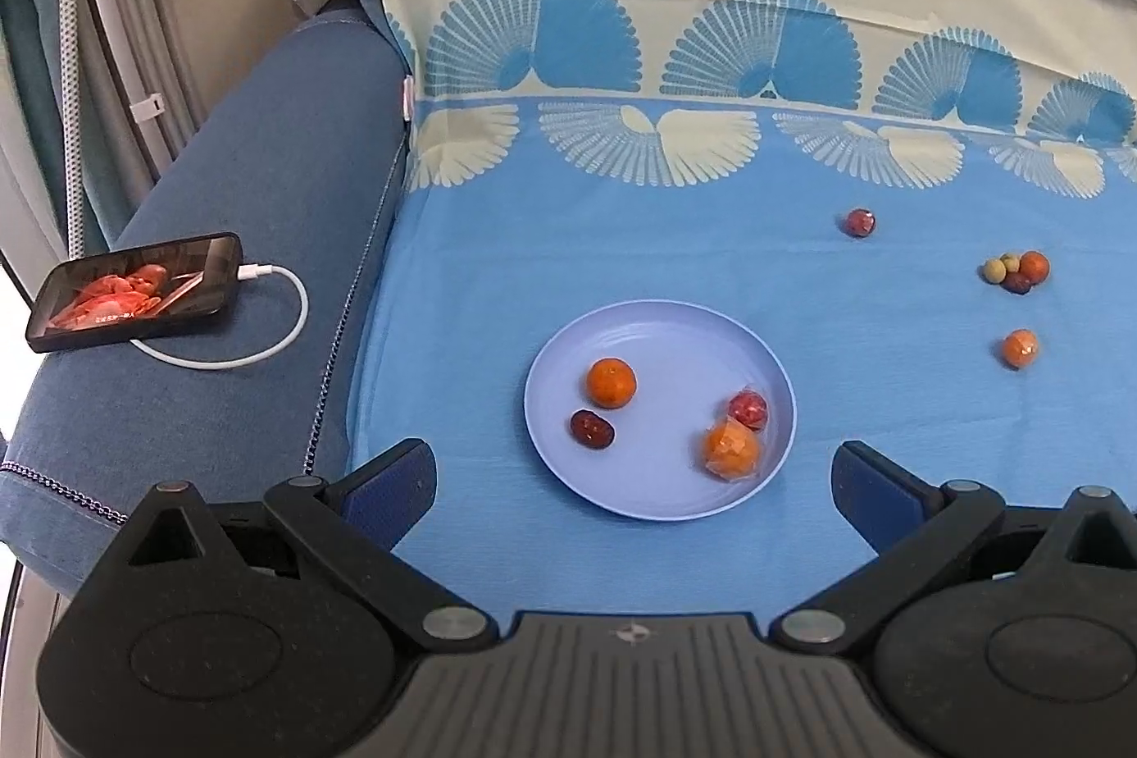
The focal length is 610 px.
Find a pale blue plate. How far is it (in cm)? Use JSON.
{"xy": [657, 337], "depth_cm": 50.3}
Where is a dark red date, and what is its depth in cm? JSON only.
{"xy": [591, 429], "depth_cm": 42.5}
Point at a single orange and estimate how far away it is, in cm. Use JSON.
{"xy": [1019, 347], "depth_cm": 48.7}
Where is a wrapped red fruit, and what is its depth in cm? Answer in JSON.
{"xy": [748, 408], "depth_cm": 43.4}
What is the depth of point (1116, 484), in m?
0.400
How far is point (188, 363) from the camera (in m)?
0.275
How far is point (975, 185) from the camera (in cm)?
70.5
